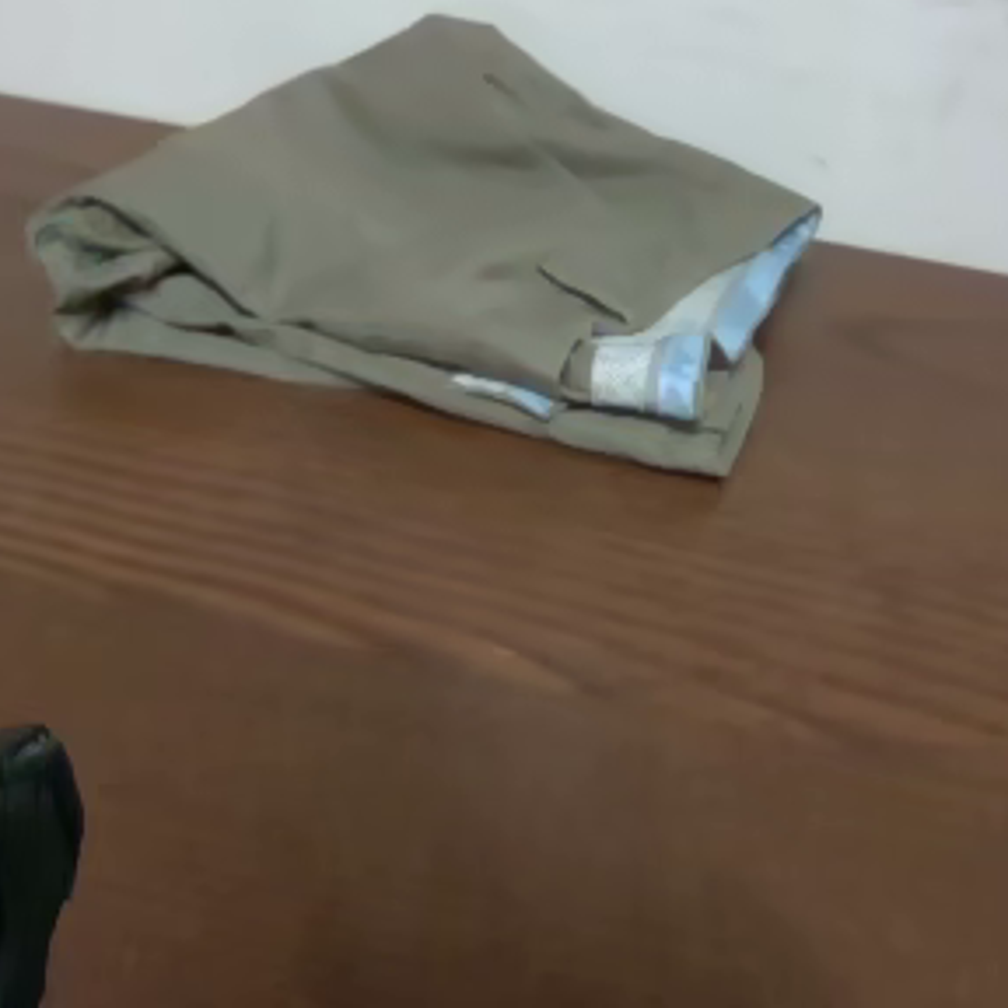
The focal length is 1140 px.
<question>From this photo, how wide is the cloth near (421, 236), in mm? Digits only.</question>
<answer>265</answer>
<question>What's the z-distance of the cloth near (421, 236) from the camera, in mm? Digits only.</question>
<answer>478</answer>
